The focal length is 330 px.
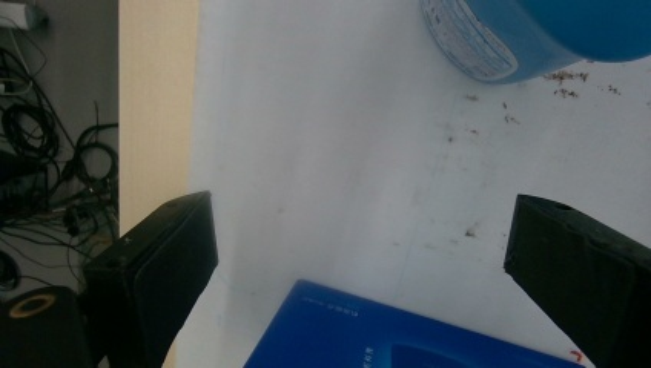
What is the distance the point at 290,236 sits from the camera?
29.6 cm

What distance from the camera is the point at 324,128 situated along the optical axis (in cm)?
26.3

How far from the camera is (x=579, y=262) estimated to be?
7.1cm

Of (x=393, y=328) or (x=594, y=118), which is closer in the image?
(x=594, y=118)

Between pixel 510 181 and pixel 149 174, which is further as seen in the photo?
pixel 149 174

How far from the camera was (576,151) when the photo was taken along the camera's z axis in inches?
8.96

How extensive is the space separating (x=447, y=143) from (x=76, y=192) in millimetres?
1356

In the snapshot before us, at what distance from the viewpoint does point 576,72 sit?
0.706 ft

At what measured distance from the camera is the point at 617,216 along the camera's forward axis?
9.17 inches

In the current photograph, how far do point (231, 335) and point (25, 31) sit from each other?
1283 millimetres

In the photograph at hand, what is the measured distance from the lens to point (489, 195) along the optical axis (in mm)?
248

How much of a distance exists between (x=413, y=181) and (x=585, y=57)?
0.176m

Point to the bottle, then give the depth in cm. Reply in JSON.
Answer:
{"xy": [530, 36], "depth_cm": 9.3}

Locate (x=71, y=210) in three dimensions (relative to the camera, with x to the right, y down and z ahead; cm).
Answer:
(-92.4, 9.6, 120.1)

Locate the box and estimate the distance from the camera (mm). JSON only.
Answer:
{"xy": [384, 335], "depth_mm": 257}

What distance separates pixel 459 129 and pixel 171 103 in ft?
0.806

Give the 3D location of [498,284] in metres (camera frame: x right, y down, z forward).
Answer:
(0.138, 0.080, 0.266)

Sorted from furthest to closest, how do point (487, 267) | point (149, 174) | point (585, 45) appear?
point (149, 174), point (487, 267), point (585, 45)

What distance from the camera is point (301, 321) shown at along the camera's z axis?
25.4 cm
